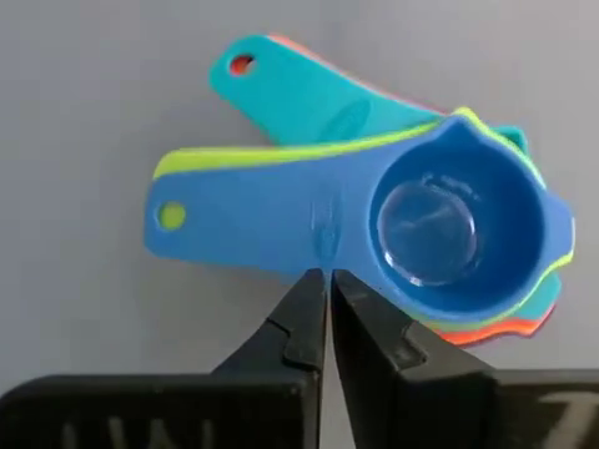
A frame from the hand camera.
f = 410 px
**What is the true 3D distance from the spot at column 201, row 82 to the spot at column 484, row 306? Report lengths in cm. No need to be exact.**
Around 17 centimeters, point to point.

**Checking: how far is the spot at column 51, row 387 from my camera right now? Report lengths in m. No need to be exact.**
Approximately 0.04 meters.

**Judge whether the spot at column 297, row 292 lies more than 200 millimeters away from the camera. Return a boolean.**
False

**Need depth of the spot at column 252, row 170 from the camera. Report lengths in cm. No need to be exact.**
Approximately 13 centimeters.

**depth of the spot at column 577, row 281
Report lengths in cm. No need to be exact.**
20 centimeters.

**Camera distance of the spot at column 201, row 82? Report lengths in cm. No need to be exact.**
Depth: 21 centimeters.

